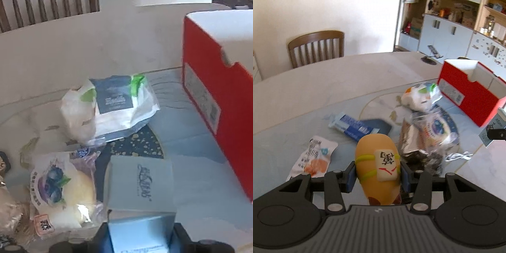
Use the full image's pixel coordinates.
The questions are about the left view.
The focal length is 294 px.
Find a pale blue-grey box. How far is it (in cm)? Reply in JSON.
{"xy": [141, 197], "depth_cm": 12.0}
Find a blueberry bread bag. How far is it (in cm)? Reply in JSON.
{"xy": [63, 191], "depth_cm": 24.7}
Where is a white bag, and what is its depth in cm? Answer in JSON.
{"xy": [110, 108], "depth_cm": 33.1}
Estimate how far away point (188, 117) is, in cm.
36.4
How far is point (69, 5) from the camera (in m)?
1.12
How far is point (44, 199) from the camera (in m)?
0.25
